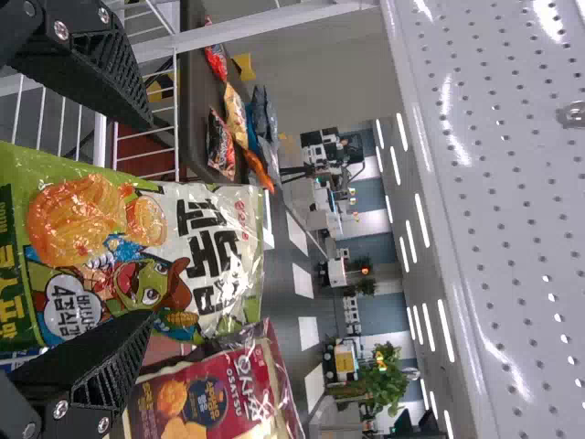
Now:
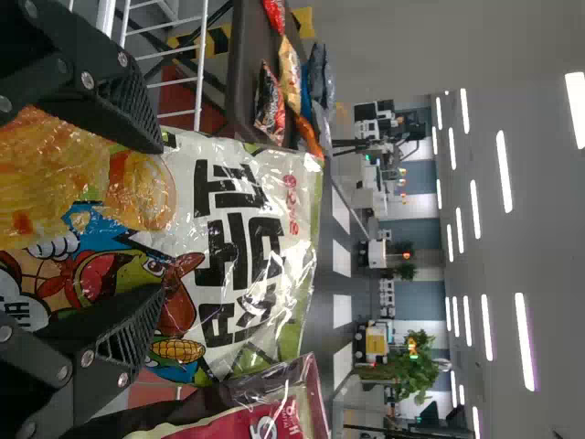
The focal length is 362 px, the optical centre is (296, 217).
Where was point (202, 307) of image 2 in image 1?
[194, 291]
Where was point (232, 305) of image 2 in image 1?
[212, 287]
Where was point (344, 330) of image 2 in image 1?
[312, 352]
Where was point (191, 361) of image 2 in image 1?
[190, 325]
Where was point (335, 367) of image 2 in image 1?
[307, 390]
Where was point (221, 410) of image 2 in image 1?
[214, 353]
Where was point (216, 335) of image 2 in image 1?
[204, 307]
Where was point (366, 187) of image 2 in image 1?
[320, 208]
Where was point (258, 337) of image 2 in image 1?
[231, 308]
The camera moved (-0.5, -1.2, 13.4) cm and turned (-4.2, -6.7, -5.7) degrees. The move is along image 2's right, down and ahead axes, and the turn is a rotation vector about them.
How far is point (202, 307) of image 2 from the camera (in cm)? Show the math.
Same point in image 1: (194, 291)
Lens distortion: small
Corrected for the turn = (194, 291) rotated by (4.2, 6.7, 5.7) degrees = (234, 254)
Disparity in y = 254 − 307 = -53 px
Pixels from centre = 254 − 217 = 37 px
Depth = (focal length × move down − pixels from centre × move ahead) ÷ disparity = (362 × (-1.2) − 37 × 13.4) ÷ (-53) = (-434.4 − 495.8) ÷ (-53) = -930.2 ÷ (-53) = 17.6 cm
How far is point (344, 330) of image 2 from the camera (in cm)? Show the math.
Same point in image 1: (312, 352)
Lens distortion: small
Corrected for the turn = (312, 352) rotated by (4.2, 6.7, 5.7) degrees = (342, 327)
Disparity in y = 327 − 330 = -3 px, too small to triangulate
Depth by eye ≈ 616.5 cm
